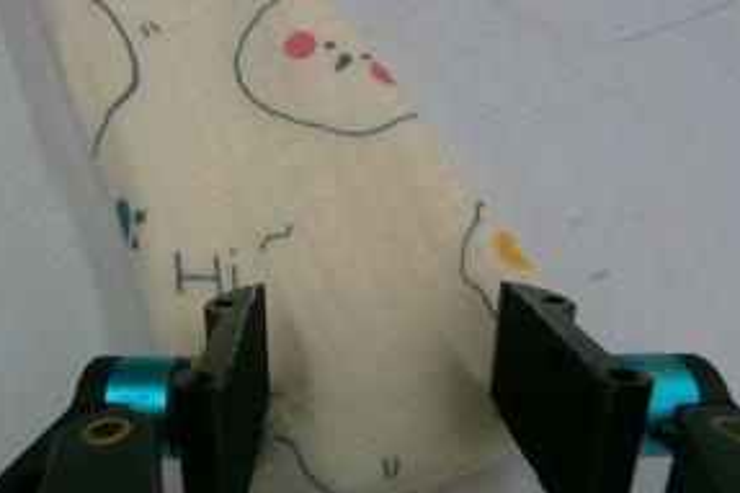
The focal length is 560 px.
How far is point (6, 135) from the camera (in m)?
0.151
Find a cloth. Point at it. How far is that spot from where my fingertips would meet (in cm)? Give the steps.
Where the fingertips would meet: pixel (368, 341), depth ~ 11.2 cm
Cloth: pixel (284, 184), depth ~ 12.7 cm
Forward = object depth - fingertip depth = 12.7 - 11.2 = 1.5 cm
Right of the fingertips ~ -1.8 cm
Down from the fingertips ~ -3.5 cm
Distance = sqrt(forward**2 + right**2 + down**2) = sqrt(1.5**2 + (-1.8)**2 + (-3.5)**2) = 4.2 cm
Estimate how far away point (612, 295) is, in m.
0.124
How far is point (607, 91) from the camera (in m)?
0.152
